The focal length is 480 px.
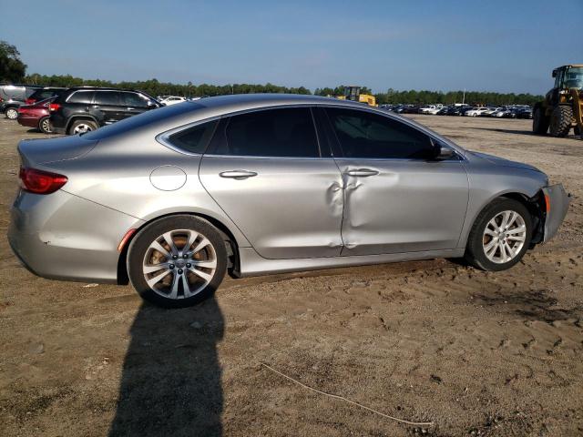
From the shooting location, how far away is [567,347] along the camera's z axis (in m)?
3.30

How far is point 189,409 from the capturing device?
2.53 meters

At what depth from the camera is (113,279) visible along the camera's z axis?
3.51 meters

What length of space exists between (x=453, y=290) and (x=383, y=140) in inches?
57.4

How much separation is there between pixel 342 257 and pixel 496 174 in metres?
1.70

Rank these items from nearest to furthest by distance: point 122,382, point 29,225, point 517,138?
point 122,382 < point 29,225 < point 517,138

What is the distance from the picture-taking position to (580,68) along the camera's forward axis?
21281mm

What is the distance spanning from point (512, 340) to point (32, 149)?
12.4 ft

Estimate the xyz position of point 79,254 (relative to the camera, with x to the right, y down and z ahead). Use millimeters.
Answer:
(-1496, 254, 3402)

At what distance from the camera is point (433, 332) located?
3445 mm

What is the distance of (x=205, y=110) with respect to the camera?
3785 mm

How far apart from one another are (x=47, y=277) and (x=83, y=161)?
0.88 m

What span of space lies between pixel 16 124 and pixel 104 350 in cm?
2318

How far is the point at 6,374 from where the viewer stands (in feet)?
9.10

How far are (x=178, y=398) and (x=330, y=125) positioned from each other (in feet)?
8.12

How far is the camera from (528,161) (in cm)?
1258

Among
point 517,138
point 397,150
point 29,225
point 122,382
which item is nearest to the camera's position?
point 122,382

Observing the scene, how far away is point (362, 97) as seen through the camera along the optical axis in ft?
150

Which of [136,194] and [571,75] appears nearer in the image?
[136,194]

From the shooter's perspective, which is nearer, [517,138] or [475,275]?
[475,275]

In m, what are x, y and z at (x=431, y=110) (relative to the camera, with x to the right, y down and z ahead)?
(19.96, -15.41, 68.75)

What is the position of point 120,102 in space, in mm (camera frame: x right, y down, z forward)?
(-5263, -3579, 14844)

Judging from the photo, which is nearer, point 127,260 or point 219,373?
point 219,373
